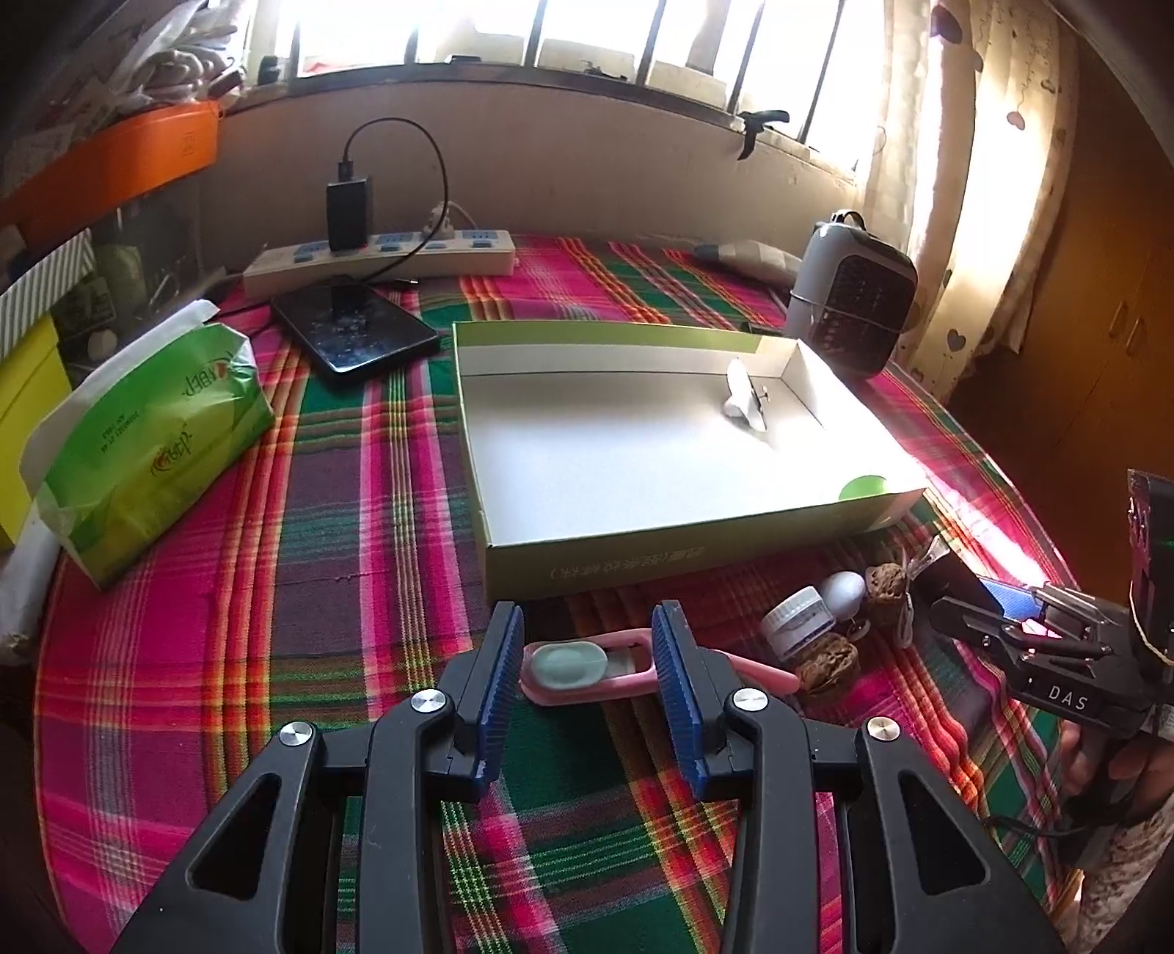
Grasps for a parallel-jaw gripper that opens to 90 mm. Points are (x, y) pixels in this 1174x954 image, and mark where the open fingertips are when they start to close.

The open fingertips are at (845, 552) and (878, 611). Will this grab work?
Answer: No

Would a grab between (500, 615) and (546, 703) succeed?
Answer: No

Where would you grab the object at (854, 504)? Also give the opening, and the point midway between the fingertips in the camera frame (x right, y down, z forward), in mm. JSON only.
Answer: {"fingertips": [[409, 473], [517, 445]], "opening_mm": 51, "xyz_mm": [-54, -18, 194]}

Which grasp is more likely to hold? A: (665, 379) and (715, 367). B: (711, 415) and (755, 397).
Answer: B

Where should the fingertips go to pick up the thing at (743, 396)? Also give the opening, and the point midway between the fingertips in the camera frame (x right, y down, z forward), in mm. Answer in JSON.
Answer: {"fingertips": [[710, 416], [760, 400]], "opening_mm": 53, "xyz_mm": [93, -56, 264]}

